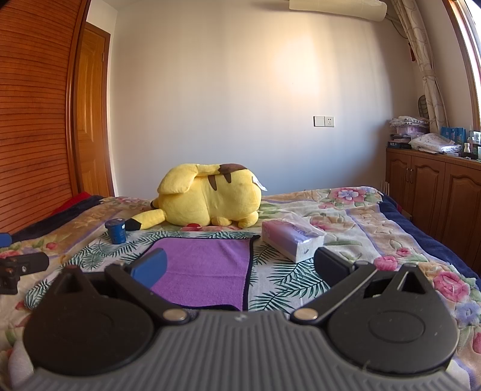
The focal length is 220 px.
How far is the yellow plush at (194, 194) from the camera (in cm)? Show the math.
Physical size ≈ 21.3 cm
Edges: (194, 164), (195, 223)
Apparent size = √((195 - 194)² + (223 - 164)²) = 59 px
Distance = focal length × physical size / apparent size = 220 × 21.3 / 59 = 79.4 cm
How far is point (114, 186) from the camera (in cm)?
189.5
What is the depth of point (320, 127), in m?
1.620
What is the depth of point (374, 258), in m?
0.489
